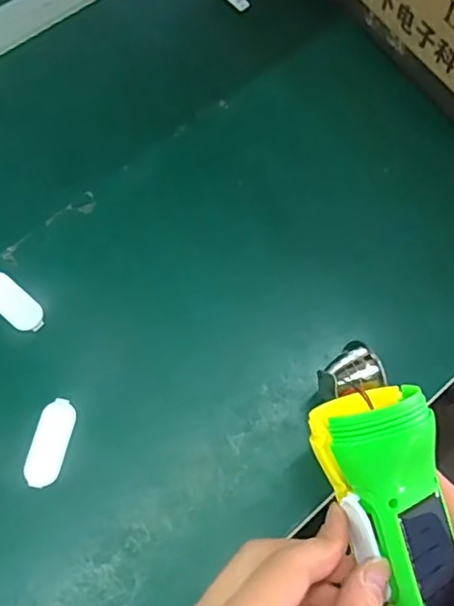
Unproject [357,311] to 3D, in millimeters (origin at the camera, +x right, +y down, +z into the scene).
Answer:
(86, 6, 386)

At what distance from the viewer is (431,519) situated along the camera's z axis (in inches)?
9.75

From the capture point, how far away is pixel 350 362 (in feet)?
1.010

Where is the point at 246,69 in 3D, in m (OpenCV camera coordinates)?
(0.015, -0.178, 0.456)

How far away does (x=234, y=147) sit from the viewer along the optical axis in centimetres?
42.1

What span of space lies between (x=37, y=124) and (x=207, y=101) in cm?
12.4

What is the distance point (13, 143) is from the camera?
422mm

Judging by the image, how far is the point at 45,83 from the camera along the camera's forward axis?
1.447ft

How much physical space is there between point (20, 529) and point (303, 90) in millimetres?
357

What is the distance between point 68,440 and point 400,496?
0.189 m

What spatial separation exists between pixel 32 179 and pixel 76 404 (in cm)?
16.7

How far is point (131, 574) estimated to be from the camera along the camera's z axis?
306 millimetres

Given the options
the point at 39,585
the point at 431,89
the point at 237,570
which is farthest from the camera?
the point at 431,89

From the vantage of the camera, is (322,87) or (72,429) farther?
(322,87)

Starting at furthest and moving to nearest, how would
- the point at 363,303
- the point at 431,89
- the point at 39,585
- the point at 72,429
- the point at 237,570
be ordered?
the point at 431,89
the point at 363,303
the point at 72,429
the point at 39,585
the point at 237,570

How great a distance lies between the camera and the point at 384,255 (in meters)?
0.400

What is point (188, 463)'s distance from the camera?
0.329 m

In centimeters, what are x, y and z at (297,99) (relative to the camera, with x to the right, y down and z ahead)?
(5.3, -15.2, 44.3)

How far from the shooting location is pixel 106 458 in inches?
12.97

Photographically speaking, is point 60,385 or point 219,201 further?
point 219,201

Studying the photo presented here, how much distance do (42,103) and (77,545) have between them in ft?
1.014

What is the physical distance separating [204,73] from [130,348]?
0.743ft

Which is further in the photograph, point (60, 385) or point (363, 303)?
point (363, 303)
